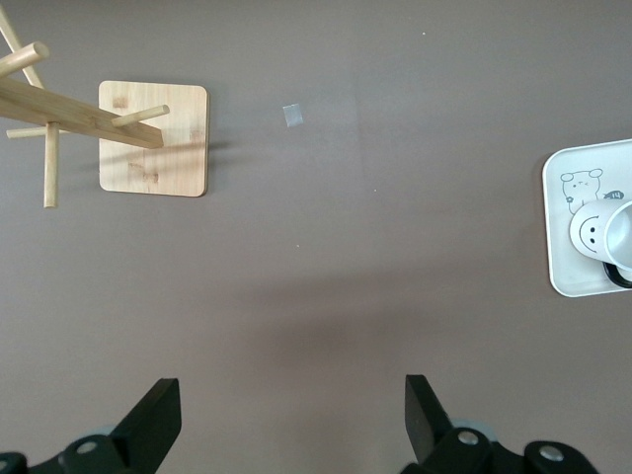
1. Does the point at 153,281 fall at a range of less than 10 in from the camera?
Nope.
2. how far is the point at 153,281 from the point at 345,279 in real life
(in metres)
Somewhere around 0.301 m.
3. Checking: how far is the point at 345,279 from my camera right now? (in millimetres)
About 587 mm from the camera.
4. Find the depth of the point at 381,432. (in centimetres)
That's 61.7 cm.
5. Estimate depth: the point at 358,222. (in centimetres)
Maybe 57.5 cm.
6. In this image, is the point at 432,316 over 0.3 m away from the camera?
Yep.
